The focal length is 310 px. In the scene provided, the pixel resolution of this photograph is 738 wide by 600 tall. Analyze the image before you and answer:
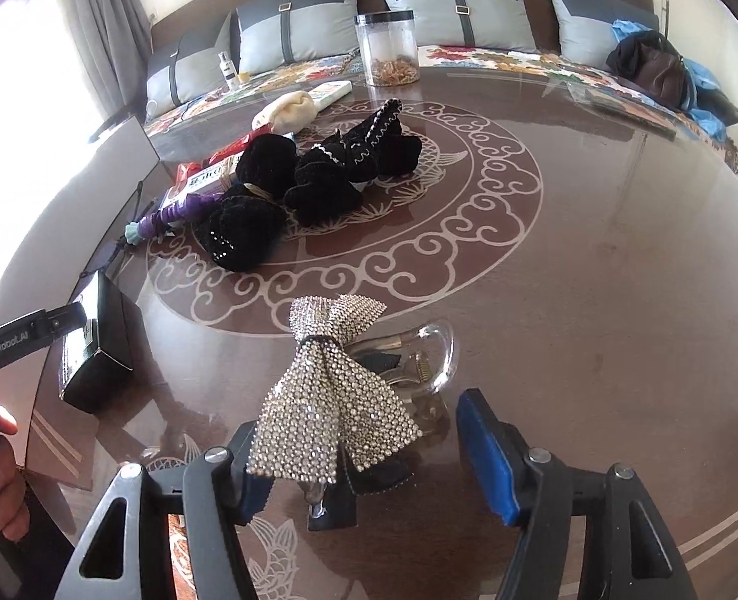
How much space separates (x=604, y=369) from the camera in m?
0.116

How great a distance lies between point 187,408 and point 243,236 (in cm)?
10.5

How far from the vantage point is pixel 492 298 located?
149 millimetres

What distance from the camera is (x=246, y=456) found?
76 mm

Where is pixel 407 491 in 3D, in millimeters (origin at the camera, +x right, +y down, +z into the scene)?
(15, 76, 106)

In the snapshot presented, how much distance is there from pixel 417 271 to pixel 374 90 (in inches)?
13.54

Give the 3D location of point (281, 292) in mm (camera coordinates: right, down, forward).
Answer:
(-50, -4, 175)

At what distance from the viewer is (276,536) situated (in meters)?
0.100

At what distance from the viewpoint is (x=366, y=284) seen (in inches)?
6.59

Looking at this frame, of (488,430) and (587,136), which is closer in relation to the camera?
(488,430)

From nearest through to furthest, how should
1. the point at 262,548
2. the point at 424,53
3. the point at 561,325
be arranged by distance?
the point at 262,548 < the point at 561,325 < the point at 424,53

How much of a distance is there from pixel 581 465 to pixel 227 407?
16.9 centimetres

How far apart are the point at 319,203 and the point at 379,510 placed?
169mm

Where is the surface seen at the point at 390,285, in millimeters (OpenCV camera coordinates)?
(11, -8, 165)

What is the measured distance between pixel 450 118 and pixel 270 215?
0.220m

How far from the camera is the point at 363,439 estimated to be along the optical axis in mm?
81

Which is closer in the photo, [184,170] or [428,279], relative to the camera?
[428,279]

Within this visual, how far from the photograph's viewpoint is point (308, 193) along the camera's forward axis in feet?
0.591

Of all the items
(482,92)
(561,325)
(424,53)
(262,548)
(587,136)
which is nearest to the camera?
(262,548)

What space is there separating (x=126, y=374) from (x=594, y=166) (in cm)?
40.7

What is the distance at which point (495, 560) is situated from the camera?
0.267 ft

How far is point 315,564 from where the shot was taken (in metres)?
0.092

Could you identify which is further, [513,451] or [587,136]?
[587,136]
